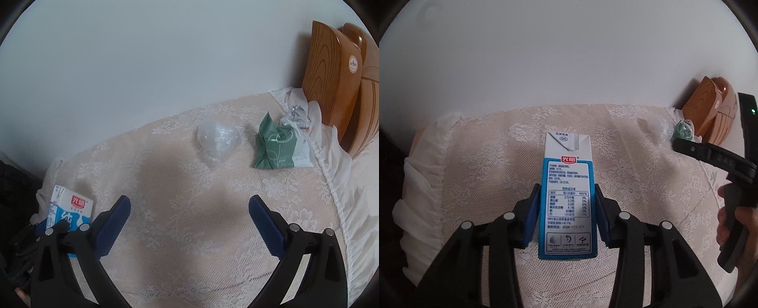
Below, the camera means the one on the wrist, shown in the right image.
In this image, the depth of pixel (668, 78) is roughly 27.5 centimetres.
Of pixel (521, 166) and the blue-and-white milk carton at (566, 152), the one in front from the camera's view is the blue-and-white milk carton at (566, 152).
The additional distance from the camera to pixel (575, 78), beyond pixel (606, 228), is 16.3 centimetres.
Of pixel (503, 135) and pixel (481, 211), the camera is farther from pixel (503, 135).
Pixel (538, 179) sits 18.3 centimetres from the camera.
